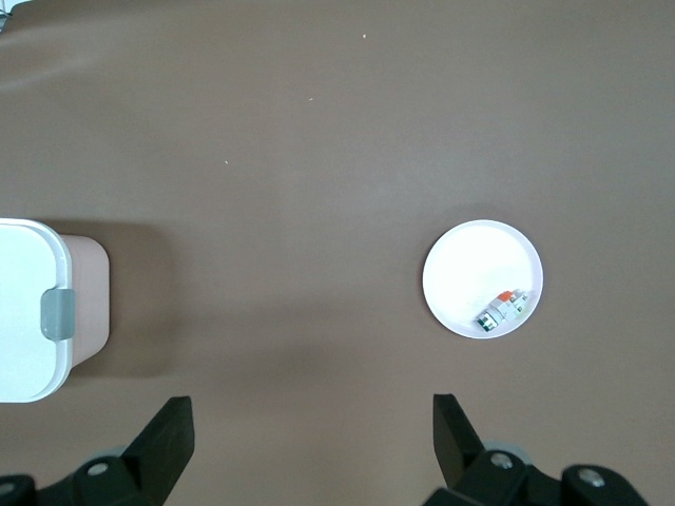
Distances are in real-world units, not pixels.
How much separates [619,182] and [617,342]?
0.823ft

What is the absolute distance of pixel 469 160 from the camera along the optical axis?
63.7 centimetres

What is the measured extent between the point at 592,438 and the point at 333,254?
1.673 feet

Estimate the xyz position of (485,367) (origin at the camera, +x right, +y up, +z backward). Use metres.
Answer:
(0.233, -0.181, -0.651)

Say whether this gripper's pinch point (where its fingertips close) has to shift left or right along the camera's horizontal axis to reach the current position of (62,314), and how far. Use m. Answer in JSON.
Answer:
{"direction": "left", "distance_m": 0.342}

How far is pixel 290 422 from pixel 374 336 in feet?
0.653

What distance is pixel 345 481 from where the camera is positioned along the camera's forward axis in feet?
2.197

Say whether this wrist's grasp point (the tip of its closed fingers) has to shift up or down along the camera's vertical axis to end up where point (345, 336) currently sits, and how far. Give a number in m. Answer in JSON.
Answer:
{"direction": "down", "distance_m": 0.073}

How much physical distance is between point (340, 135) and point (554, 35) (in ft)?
1.191

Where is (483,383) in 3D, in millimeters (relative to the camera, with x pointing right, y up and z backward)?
(230, -207, -653)

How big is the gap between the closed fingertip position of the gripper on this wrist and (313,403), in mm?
535

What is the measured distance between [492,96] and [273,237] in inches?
16.04

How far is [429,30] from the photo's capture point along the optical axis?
630 mm

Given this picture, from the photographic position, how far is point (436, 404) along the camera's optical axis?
157 millimetres

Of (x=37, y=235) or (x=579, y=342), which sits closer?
(x=37, y=235)

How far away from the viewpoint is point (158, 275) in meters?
0.666

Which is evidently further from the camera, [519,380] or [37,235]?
[519,380]

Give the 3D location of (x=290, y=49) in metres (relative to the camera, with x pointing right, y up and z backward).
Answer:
(-0.078, 0.324, -0.640)

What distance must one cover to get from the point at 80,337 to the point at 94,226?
194 millimetres

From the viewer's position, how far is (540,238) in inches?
25.12

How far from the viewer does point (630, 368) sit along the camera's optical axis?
2.106 ft

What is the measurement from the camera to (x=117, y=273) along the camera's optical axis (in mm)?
668

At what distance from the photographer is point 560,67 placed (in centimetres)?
62.5

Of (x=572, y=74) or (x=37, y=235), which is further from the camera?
(x=572, y=74)

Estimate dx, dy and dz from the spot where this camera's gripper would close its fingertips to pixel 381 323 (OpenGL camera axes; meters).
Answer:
(0.077, -0.050, -0.491)
